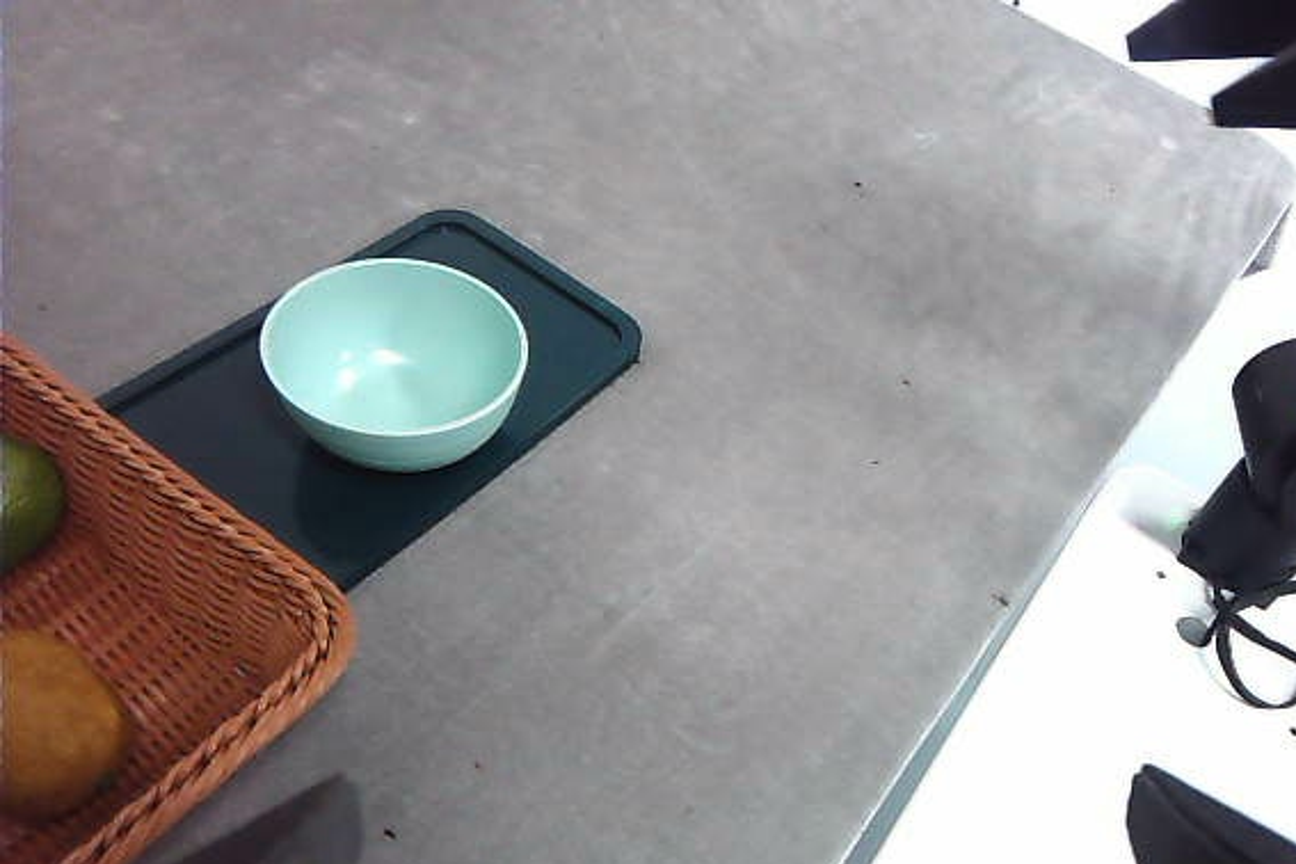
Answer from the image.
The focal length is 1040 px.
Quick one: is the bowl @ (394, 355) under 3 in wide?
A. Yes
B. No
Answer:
B
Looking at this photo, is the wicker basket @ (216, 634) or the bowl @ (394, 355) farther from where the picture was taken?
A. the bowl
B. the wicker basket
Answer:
A
